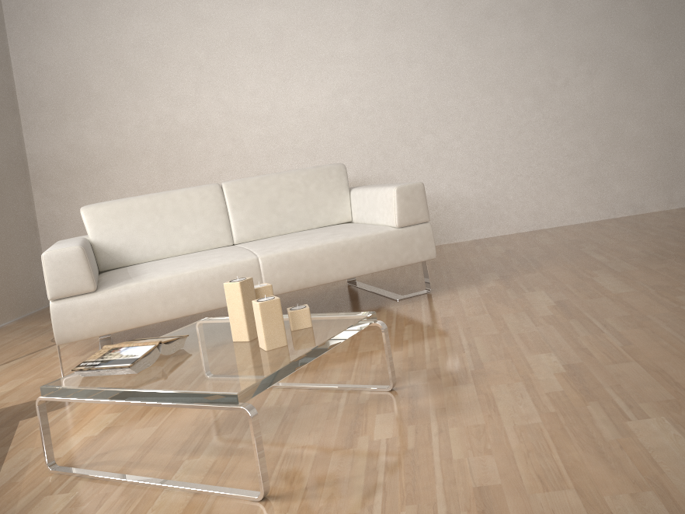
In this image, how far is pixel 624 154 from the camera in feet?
16.2

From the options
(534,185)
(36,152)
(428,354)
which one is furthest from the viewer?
(36,152)

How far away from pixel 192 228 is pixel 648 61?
3.50 metres

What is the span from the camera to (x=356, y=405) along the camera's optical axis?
216 cm

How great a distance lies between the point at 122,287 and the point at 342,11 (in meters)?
2.98

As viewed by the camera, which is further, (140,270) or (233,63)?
(233,63)

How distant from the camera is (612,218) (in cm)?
501

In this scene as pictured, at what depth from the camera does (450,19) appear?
4.90m

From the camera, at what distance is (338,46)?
501 cm

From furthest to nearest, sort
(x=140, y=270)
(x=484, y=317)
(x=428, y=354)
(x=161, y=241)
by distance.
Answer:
(x=161, y=241) → (x=140, y=270) → (x=484, y=317) → (x=428, y=354)

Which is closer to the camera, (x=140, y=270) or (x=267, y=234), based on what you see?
(x=140, y=270)

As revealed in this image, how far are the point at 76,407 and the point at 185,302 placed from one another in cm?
60

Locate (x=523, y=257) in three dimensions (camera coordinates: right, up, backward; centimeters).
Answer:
(108, 0, -408)

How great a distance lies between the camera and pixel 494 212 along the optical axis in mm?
5091

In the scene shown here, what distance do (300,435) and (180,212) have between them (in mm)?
1904

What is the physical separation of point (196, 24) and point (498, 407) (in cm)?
414

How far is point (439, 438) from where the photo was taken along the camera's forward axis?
1828 mm

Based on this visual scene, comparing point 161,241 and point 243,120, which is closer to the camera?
point 161,241

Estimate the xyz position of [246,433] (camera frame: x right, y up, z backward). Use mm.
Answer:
(-281, -509, -2097)

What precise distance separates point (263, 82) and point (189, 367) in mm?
3562

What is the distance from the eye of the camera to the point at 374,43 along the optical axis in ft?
16.3

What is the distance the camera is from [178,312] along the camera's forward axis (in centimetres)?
302

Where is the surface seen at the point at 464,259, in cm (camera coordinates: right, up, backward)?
(78, -1, -437)
